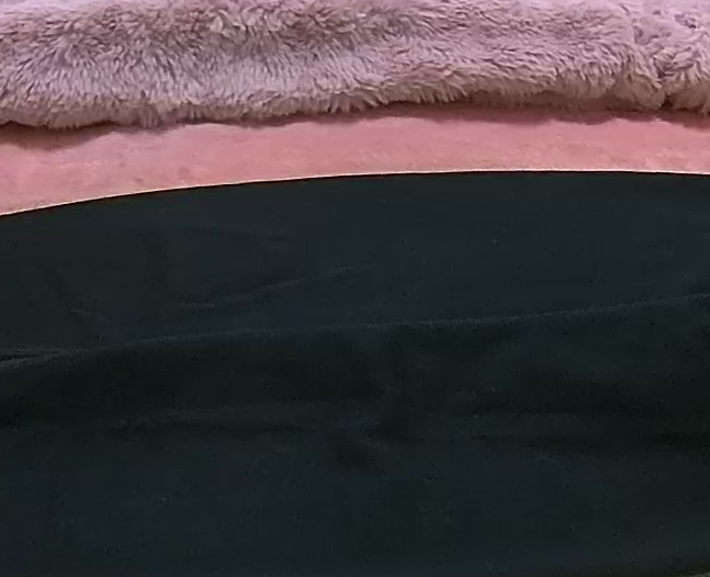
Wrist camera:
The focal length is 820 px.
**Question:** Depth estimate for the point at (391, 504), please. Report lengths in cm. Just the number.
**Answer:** 33.7

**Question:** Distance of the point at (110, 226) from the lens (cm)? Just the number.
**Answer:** 50.0

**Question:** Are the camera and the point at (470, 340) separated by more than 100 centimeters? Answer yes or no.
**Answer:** No

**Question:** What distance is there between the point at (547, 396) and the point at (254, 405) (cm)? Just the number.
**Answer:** 13.9

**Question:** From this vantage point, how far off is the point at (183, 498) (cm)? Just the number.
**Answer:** 33.3

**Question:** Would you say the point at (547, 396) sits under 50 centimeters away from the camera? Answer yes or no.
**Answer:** Yes

